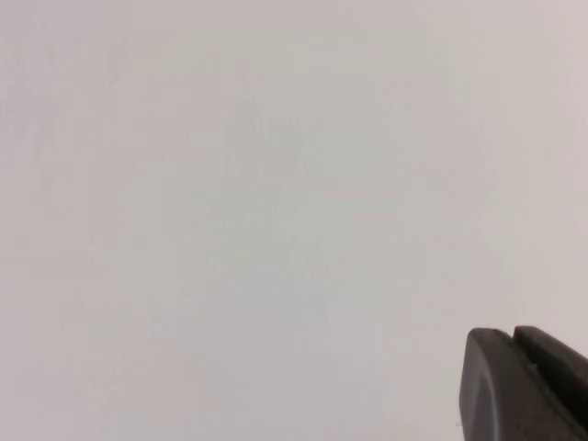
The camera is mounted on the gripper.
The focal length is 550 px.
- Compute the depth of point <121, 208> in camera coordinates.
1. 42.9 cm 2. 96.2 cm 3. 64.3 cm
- 1
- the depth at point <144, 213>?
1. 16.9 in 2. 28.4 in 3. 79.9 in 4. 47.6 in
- 1
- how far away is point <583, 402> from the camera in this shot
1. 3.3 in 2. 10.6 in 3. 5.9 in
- 1
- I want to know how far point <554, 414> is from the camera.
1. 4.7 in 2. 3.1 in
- 2
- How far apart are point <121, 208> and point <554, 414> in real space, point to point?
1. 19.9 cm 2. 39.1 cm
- 2
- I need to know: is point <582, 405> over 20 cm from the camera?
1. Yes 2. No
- 2
